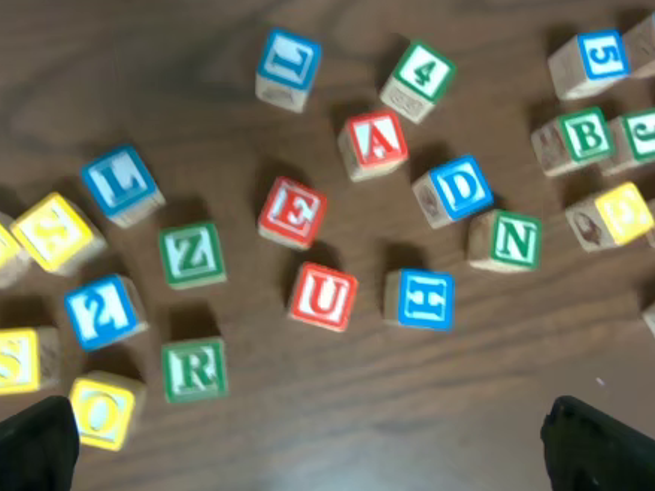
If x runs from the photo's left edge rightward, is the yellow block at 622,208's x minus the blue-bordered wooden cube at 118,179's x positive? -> Yes
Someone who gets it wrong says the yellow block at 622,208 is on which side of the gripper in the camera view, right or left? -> Left
